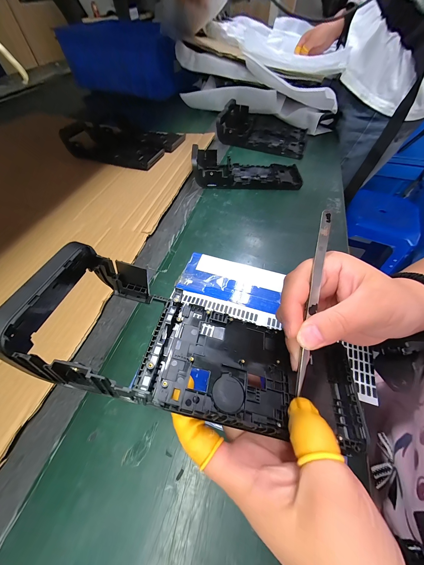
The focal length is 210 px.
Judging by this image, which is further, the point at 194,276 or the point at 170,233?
the point at 170,233

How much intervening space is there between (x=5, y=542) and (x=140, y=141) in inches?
25.05

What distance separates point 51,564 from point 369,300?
28.5cm

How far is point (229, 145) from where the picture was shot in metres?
0.518

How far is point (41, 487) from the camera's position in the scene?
170mm

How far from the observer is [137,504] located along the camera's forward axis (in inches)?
6.45

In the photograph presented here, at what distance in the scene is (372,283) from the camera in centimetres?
13.8

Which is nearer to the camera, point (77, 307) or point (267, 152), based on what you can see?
point (77, 307)

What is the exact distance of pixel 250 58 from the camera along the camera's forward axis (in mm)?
522

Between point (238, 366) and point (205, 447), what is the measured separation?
0.051m

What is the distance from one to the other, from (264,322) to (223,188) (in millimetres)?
284

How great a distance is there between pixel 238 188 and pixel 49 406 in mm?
420

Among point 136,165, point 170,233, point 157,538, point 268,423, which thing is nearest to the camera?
point 268,423

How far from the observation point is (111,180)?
1.465 ft

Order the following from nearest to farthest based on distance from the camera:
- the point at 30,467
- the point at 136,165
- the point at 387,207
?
1. the point at 30,467
2. the point at 136,165
3. the point at 387,207

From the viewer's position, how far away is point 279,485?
0.101 metres

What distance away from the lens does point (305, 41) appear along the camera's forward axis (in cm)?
60.1

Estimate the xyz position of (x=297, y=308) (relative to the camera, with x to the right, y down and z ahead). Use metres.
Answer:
(0.056, 0.017, 0.138)

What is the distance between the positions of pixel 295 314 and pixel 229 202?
0.302 meters

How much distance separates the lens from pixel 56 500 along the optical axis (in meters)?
0.165

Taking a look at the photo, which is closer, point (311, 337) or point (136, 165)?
point (311, 337)

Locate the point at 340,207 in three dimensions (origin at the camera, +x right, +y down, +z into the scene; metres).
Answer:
(0.239, -0.140, 0.388)

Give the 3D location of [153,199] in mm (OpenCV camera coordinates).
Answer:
(-104, -147, 372)
